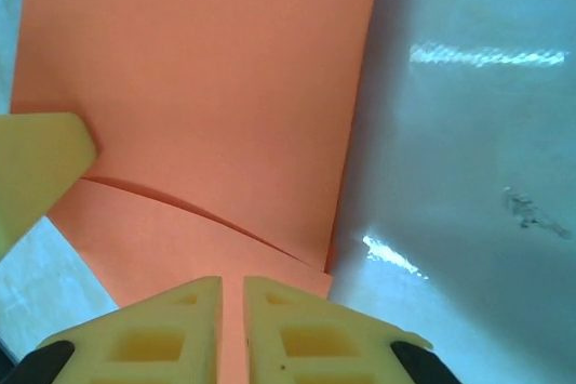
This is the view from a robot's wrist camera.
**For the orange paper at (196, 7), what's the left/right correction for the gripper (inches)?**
0.4 inches to the left.

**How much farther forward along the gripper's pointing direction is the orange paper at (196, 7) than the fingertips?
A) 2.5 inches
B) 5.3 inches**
A) 2.5 inches

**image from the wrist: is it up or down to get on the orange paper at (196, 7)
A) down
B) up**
B) up

